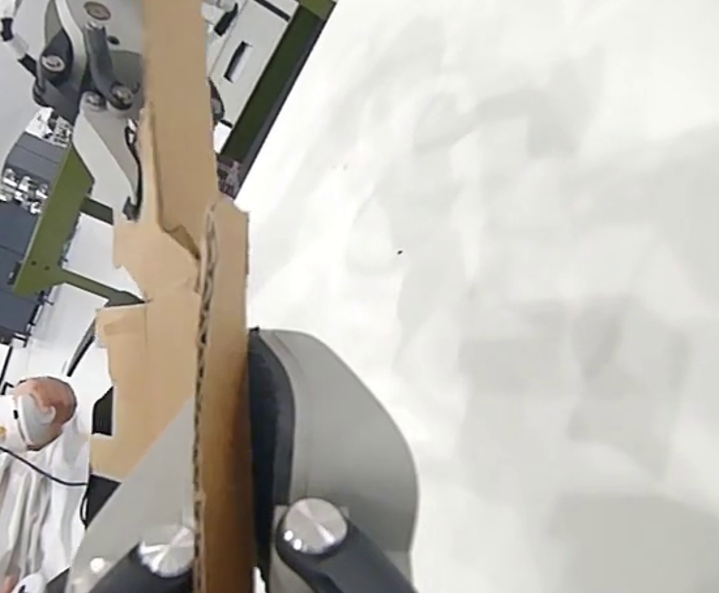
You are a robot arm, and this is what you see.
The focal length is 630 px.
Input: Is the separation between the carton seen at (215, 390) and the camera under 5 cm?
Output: no
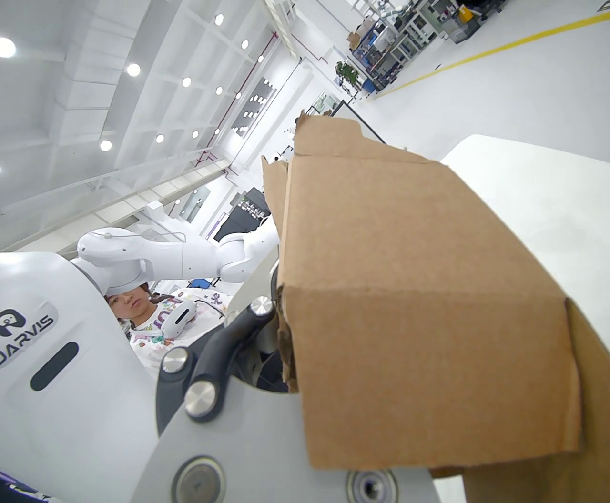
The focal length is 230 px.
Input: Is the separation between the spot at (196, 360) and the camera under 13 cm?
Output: yes
